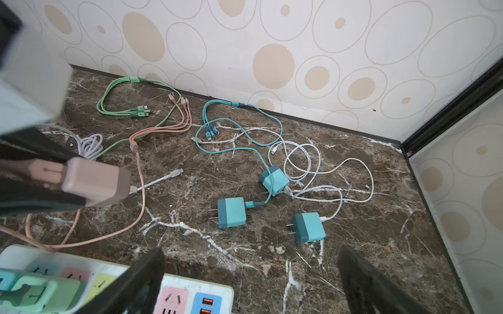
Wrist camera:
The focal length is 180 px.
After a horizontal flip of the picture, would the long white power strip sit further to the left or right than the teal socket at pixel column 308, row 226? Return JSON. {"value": "right"}
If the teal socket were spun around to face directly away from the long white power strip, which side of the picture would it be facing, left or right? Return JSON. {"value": "right"}
